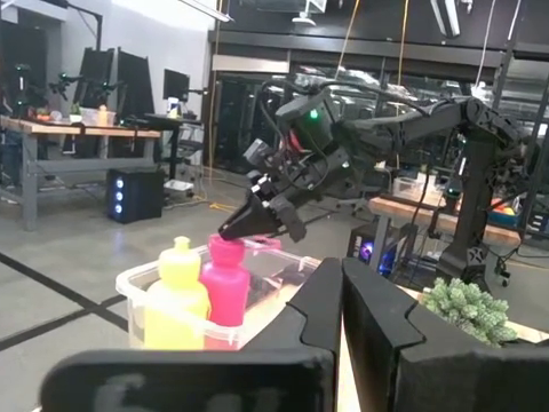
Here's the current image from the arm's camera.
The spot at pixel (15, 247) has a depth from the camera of 2.80 metres.
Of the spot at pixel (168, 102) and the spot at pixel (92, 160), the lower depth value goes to the spot at pixel (92, 160).
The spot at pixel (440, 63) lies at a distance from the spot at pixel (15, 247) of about 4.49 metres.
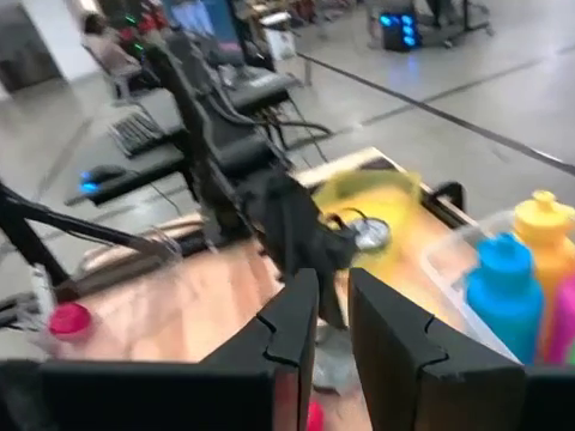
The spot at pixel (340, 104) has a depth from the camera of 3.92 metres.
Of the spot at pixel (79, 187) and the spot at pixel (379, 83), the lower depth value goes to the spot at pixel (79, 187).
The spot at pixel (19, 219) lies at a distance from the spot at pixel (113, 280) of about 0.21 metres.
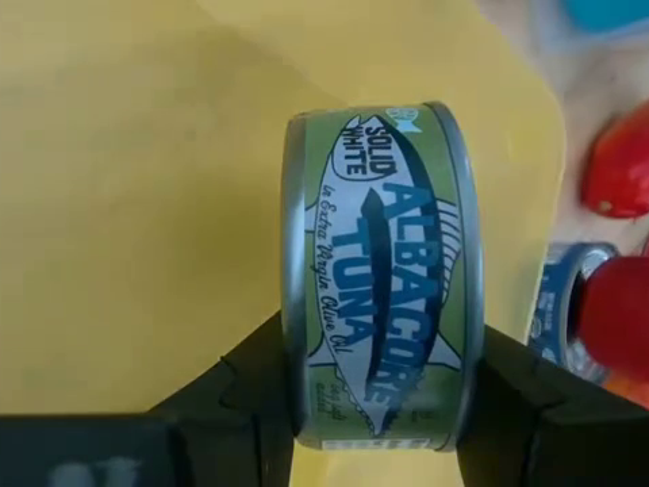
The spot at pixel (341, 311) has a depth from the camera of 0.08 metres.
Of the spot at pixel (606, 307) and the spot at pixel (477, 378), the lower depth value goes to the spot at pixel (477, 378).
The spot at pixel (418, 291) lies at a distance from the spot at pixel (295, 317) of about 0.02 metres.
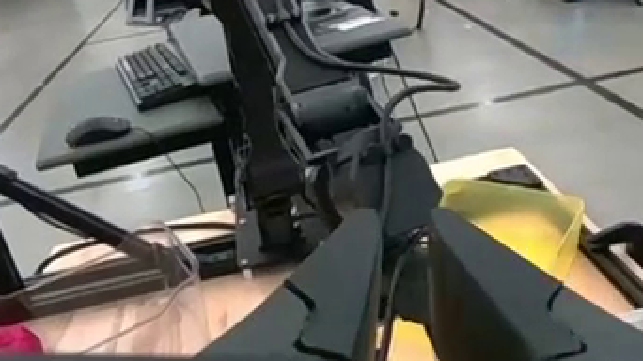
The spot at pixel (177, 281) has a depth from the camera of 0.83 metres.
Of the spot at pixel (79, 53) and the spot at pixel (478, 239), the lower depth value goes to the spot at pixel (478, 239).
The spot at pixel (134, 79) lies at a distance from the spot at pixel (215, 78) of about 0.28 metres.
